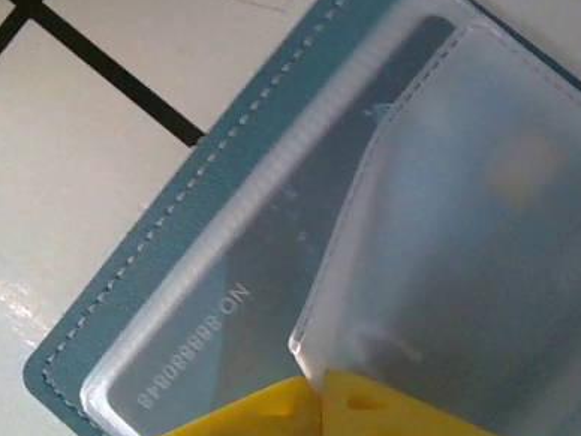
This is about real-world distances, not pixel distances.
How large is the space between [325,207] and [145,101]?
1.62 inches

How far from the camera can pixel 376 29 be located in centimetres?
10.5

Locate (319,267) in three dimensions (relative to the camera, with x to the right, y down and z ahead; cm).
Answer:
(0.5, 0.8, 9.7)

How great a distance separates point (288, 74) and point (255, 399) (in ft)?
0.188

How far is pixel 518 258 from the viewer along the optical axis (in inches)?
3.64

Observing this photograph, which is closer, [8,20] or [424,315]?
[424,315]

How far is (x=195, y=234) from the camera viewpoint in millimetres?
105

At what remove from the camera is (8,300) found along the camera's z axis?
0.114m

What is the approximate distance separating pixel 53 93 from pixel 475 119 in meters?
0.079

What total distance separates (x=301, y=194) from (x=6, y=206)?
0.058m

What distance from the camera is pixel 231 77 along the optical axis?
0.361 feet

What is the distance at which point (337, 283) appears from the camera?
0.317ft

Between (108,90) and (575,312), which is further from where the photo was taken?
(108,90)

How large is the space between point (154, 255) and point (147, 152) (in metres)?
0.020

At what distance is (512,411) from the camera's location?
0.094 meters

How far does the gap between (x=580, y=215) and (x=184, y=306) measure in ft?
0.218

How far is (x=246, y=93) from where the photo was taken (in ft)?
0.358

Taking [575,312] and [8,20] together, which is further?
[8,20]

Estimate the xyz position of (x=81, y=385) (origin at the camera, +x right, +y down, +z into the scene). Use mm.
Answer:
(-37, 30, 108)

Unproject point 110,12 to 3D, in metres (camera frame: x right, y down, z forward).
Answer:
(-0.035, -0.040, 0.113)

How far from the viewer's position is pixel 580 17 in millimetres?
104
